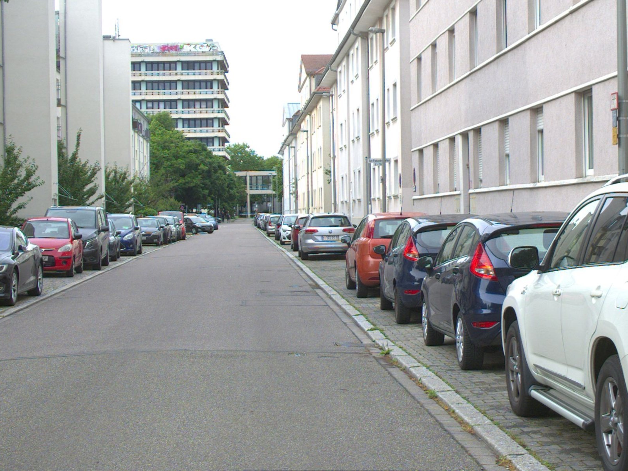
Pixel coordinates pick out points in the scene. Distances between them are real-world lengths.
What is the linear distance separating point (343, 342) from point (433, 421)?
20.5 ft

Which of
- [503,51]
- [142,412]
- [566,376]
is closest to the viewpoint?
[566,376]

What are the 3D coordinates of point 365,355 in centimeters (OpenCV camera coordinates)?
(57, 132, 1485)

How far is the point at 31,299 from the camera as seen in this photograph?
25359mm

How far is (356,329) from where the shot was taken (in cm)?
1815

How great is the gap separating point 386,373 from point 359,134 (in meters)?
61.2

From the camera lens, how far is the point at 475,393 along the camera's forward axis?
11211mm

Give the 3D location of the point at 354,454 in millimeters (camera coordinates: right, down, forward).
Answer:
(256, 1375, 8508)

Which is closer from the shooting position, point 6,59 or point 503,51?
point 503,51

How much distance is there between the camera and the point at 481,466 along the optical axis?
324 inches

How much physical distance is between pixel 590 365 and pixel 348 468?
1.57 meters

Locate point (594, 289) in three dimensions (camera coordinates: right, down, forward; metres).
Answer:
(1.62, 0.31, 7.78)

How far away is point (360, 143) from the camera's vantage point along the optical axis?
243ft

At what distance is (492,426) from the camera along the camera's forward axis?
9.51 meters

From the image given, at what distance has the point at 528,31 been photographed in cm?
2844

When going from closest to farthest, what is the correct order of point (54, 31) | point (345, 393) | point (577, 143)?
1. point (345, 393)
2. point (577, 143)
3. point (54, 31)

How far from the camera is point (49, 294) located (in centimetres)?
2654

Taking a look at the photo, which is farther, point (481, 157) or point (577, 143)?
point (481, 157)

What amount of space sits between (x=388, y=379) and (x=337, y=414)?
2.21m

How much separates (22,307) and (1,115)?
143 ft

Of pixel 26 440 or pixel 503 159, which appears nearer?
pixel 26 440

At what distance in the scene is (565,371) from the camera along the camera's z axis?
27.7 feet

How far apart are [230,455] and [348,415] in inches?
72.8
